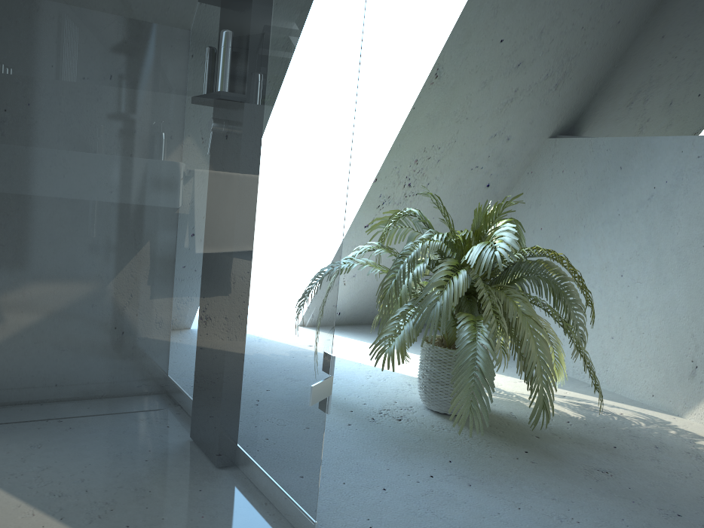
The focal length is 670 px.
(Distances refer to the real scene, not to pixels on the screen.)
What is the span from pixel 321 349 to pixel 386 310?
103 centimetres

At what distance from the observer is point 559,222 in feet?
11.6

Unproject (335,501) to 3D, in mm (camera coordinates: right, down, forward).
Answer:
(-46, 650, 1820)

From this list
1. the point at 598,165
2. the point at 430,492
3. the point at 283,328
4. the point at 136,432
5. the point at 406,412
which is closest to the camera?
the point at 136,432

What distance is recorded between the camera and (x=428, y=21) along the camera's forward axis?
9.92 ft

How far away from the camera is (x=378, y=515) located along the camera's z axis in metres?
1.76

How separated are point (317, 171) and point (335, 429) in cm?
129

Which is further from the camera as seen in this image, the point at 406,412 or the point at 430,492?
the point at 406,412

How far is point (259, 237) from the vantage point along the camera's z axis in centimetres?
116

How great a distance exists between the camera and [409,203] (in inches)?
142

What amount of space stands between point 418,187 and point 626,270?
3.64 ft

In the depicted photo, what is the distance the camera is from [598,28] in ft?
10.4

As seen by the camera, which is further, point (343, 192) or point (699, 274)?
point (699, 274)

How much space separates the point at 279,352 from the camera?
1.29 m

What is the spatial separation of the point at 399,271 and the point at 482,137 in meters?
1.38

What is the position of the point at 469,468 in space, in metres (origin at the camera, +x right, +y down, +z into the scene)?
(0.38, 0.66, 2.13)

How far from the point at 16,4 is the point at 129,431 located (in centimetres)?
55

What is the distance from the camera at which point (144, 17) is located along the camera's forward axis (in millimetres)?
841

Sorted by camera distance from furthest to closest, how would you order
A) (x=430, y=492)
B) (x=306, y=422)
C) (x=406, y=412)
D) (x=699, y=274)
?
1. (x=699, y=274)
2. (x=406, y=412)
3. (x=430, y=492)
4. (x=306, y=422)

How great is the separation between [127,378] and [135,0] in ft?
1.59

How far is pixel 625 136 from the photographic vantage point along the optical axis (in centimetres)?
335

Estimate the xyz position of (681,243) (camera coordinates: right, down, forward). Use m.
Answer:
(1.46, -0.09, 2.96)

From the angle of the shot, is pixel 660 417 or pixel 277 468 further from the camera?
pixel 660 417
